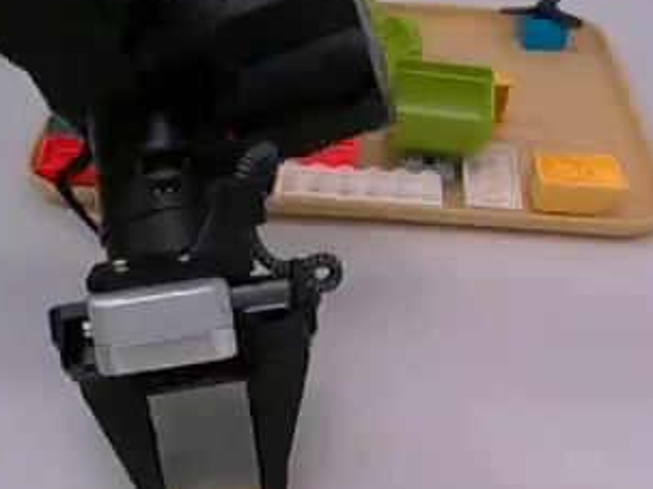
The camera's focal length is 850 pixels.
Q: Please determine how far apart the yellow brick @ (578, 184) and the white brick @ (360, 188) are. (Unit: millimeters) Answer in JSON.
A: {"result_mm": 122}
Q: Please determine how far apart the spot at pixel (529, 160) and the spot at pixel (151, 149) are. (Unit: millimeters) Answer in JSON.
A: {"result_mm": 302}
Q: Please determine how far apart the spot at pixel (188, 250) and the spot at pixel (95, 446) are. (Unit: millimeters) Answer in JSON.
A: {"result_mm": 125}
